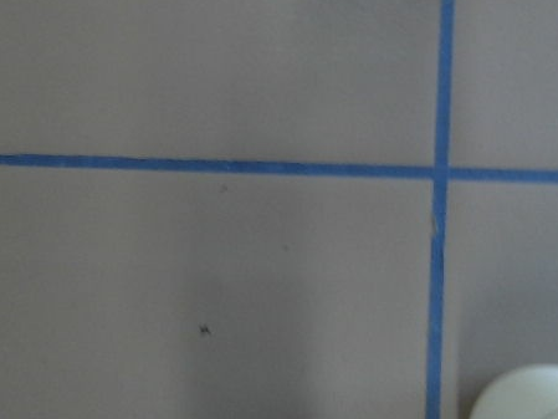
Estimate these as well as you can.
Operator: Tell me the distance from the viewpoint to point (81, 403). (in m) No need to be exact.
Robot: 0.43 m.
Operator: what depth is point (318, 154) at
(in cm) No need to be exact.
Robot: 43 cm.
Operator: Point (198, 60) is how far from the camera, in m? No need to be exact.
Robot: 0.45 m.
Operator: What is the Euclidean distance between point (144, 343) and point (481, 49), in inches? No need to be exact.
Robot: 13 in.
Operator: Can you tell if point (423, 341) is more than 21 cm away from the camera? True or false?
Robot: True.
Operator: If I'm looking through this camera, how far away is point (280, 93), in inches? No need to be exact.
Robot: 17 in.
